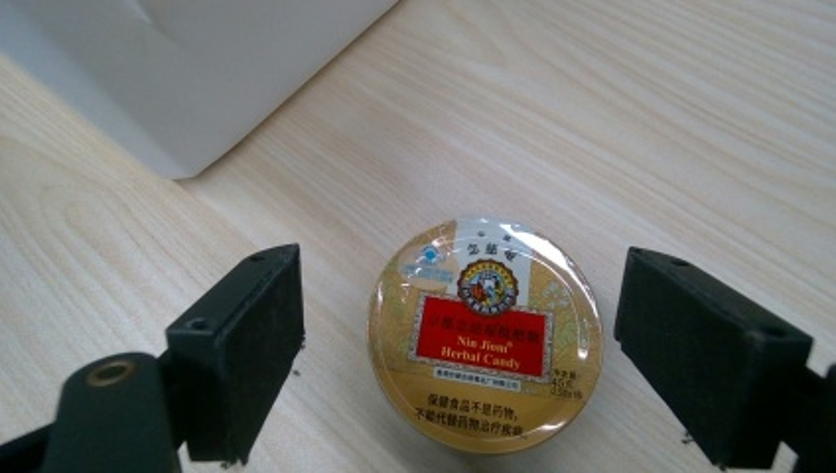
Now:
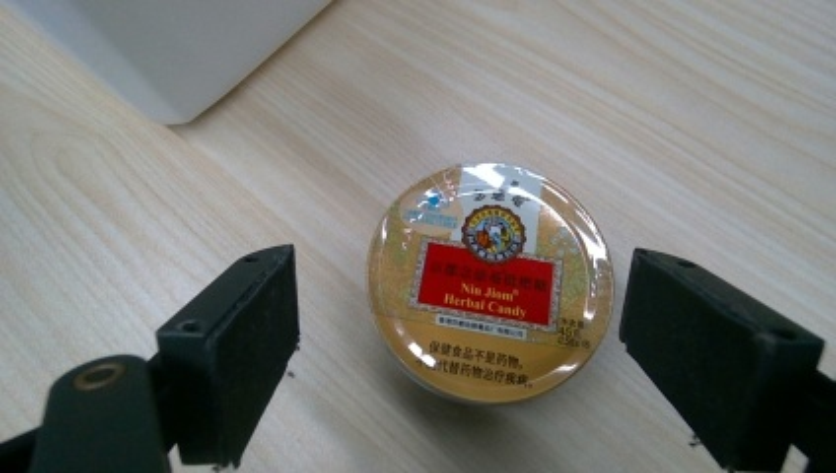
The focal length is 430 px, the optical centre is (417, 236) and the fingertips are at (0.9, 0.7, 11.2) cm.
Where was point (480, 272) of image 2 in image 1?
[476, 325]
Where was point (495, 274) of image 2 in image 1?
[490, 327]
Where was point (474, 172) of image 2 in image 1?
[468, 226]
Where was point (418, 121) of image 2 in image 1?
[415, 173]
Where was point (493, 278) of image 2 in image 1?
[488, 331]
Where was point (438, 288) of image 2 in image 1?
[436, 341]
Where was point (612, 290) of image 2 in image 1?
[601, 339]
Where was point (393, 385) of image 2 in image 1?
[392, 434]
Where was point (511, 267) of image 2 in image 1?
[505, 319]
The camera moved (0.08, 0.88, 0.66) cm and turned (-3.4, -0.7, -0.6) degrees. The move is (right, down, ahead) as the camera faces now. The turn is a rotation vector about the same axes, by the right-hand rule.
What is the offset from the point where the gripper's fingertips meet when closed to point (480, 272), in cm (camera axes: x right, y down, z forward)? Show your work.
Match in image 1: (476, 325)
Lens distortion: small
Without the rotation = (476, 325) rotated by (3.4, 0.7, 0.6) degrees = (480, 299)
Shift in y = 299 - 272 = 27 px
Pixels from centre = 299 - 236 = 63 px
Depth = (focal length * move down - pixels from centre * move ahead) / shift = (430 * 0.88 - 63 * 0.66) / 27 = (378.4 - 41.58) / 27 = 336.82 / 27 = 12.5 cm
Right of the camera = (x - centre x) * depth / focal length = (480 - 417) * 12.5 / 430 = 1.8 cm
Down from the camera = (y - centre y) * depth / focal length = (272 - 236) * 12.5 / 430 = 1.0 cm
From the fingertips = (right, down, depth) - fingertips = (1.8, 1.0, 12.5) - (0.9, 0.7, 11.2) = (0.9, 0.3, 1.3) cm
Between the fingers? maybe
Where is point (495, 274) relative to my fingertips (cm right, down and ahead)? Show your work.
Match in image 1: (490, 327)
Lens distortion: small
Without the rotation = (490, 327) rotated by (3.4, 0.7, 0.6) degrees = (494, 302)
Shift in y = 302 - 274 = 28 px
Pixels from centre = 302 - 236 = 66 px
Depth = (focal length * move down - pixels from centre * move ahead) / shift = (430 * 0.88 - 66 * 0.66) / 28 = (378.4 - 43.56) / 28 = 334.84 / 28 = 12.0 cm
Right of the camera = (x - centre x) * depth / focal length = (495 - 417) * 12.0 / 430 = 2.2 cm
Down from the camera = (y - centre y) * depth / focal length = (274 - 236) * 12.0 / 430 = 1.1 cm
From the fingertips = (right, down, depth) - fingertips = (2.2, 1.1, 12.0) - (0.9, 0.7, 11.2) = (1.3, 0.4, 0.8) cm
Between the fingers? yes
